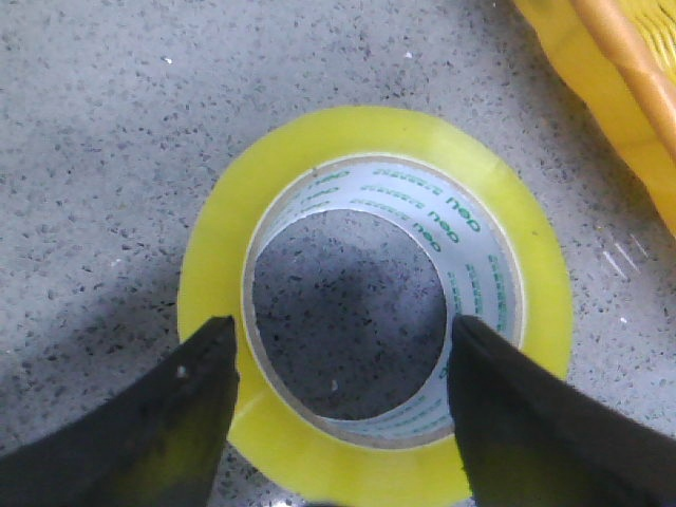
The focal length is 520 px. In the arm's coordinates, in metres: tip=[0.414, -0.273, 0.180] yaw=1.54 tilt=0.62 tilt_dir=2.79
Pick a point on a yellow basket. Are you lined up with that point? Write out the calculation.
Yellow basket: pixel (611, 48)
Going straight down, the gripper lands at: (291, 370)
Gap right in the image ≈ 0.093 m
Gap up in the image ≈ 0.106 m
Image right, in the arm's axes = (cos(yaw), sin(yaw)) = (cos(1.54), sin(1.54)) = (0.031, 1.000)
Image up, in the arm's axes = (-sin(yaw), cos(yaw)) = (-1.000, 0.031)
Move = gap right × image right + gap up × image up = 0.093 × (0.031, 1.000) + 0.106 × (-1.000, 0.031) = (-0.103, 0.096) m
New position = tip + move = (0.414, -0.273) + (-0.103, 0.096) = (0.311, -0.177) m
Length of the move = √((-0.103)² + 0.096²) = 0.141 m
Lined up (within 0.02 m)? 0.141 ≥ 0.02, so no
